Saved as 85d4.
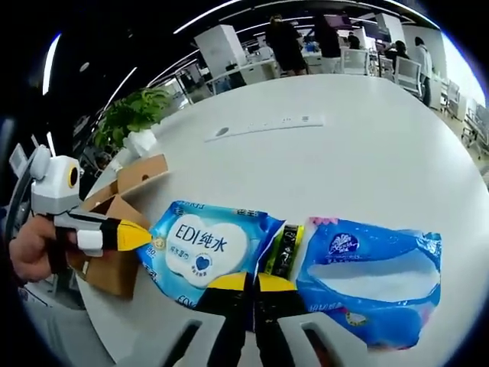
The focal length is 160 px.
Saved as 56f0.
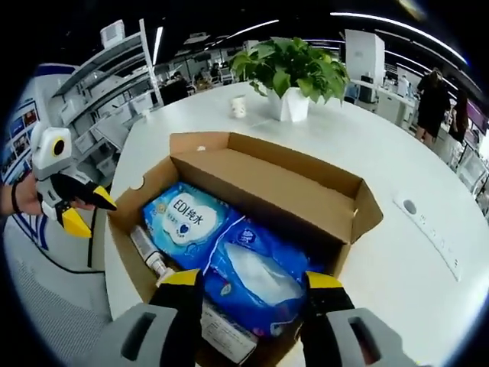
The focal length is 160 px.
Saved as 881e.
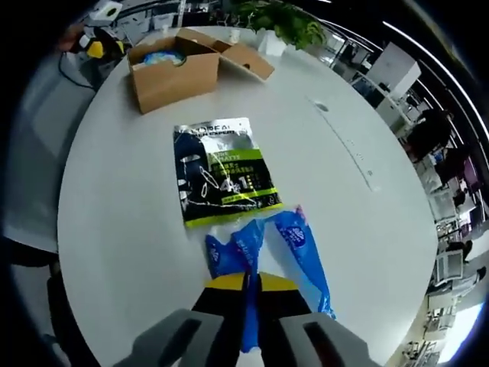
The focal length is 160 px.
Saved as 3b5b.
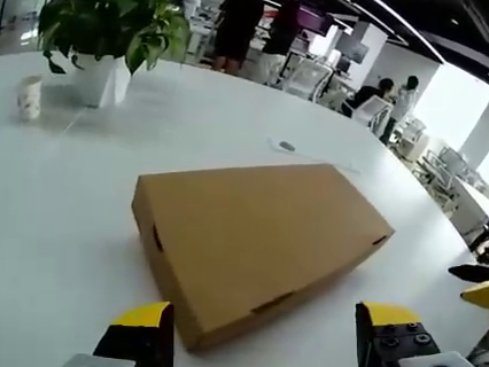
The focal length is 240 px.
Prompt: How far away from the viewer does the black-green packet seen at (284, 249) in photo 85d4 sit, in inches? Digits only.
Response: 6.1

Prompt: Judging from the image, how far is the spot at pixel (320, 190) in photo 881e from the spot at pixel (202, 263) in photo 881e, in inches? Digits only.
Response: 7.5

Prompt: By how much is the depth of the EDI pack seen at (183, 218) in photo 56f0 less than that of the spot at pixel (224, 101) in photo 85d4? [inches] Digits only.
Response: 16.8

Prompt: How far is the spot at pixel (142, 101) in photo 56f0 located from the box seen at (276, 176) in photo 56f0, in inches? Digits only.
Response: 81.7

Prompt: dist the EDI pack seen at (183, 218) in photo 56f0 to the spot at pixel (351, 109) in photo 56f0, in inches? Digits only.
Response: 33.9

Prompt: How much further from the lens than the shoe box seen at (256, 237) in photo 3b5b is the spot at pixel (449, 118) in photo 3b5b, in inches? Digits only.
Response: 139.1

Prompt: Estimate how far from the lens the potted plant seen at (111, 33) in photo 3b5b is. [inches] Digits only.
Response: 13.5

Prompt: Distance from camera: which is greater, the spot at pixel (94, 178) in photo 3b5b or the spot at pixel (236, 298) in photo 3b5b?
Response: spot at pixel (94, 178) in photo 3b5b

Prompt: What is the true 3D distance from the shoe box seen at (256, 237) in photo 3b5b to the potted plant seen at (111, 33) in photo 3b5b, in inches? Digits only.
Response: 17.6

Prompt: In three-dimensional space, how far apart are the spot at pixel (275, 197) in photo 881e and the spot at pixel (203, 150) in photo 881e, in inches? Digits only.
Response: 4.4

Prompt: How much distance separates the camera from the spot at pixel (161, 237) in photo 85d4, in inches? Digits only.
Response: 7.2

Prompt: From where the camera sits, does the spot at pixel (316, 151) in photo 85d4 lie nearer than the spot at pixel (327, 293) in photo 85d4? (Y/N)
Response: N.

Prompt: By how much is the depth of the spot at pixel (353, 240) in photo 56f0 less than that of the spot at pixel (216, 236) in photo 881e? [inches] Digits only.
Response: 1.8

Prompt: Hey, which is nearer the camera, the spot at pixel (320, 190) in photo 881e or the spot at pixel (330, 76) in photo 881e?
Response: spot at pixel (320, 190) in photo 881e

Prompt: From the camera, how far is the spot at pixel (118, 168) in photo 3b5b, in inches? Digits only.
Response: 13.6

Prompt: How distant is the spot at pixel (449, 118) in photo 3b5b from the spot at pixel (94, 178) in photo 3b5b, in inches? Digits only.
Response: 233.8

